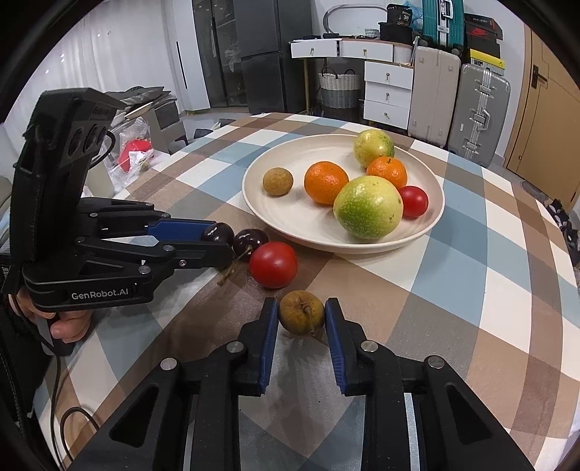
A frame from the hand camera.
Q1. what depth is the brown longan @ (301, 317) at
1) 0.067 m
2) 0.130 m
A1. 2

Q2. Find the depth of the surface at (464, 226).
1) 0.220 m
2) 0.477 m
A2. 1

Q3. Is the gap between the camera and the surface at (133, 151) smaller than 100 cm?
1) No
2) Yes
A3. 2

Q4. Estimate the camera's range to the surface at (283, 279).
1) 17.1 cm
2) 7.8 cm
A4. 1

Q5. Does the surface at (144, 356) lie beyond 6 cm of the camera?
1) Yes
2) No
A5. 1

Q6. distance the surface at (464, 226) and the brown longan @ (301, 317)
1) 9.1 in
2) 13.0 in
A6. 1

